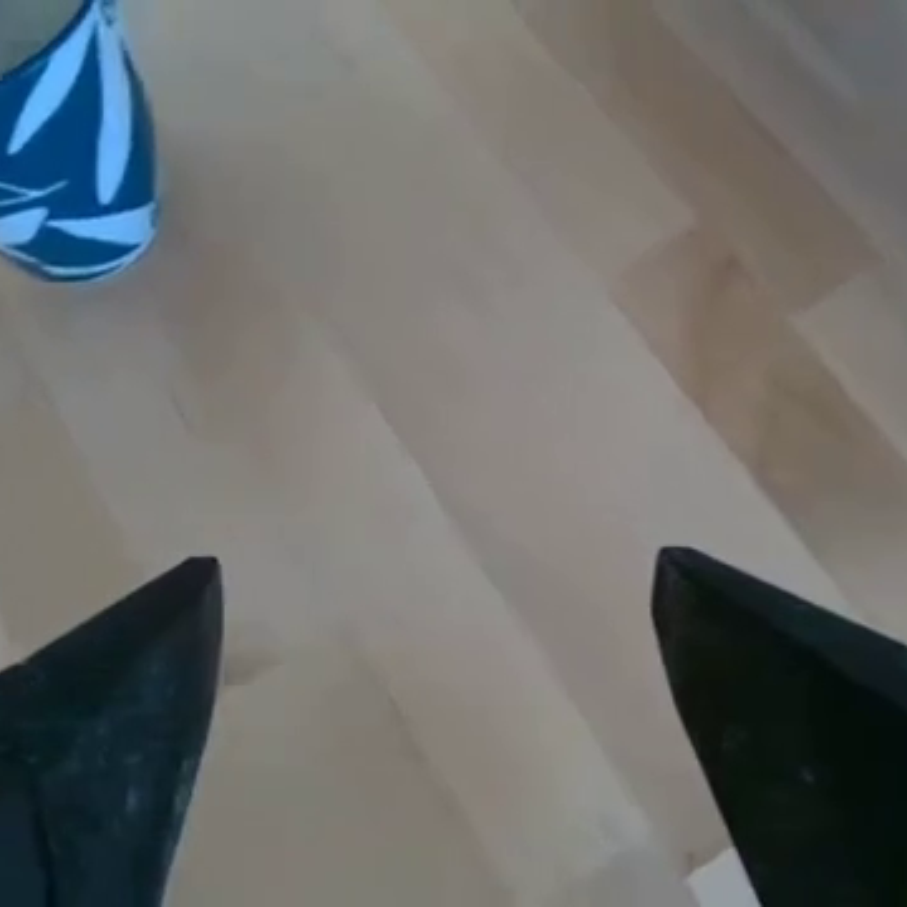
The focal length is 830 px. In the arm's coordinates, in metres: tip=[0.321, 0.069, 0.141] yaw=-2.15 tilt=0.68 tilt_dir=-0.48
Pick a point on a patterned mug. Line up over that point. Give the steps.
Patterned mug: pixel (26, 147)
Where the gripper would land: (445, 668)
Gap right in the picture ~ -0.106 m
Gap up in the picture ~ 0.127 m
Picture right, in the arm's axes = (cos(yaw), sin(yaw)) = (cos(-2.15), sin(-2.15)) = (-0.547, -0.837)
Picture up, in the arm's axes = (-sin(yaw), cos(yaw)) = (0.837, -0.547)
Move = gap right * picture right + gap up * picture up = -0.106 * (-0.547, -0.837) + 0.127 * (0.837, -0.547) = (0.164, 0.019) m
New position = tip + move = (0.321, 0.069) + (0.164, 0.019) = (0.485, 0.088) m
Distance to move = sqrt(0.164**2 + 0.019**2) = 0.165 m
Lined up before the move (within 0.02 m)? 0.165 >= 0.02, so no
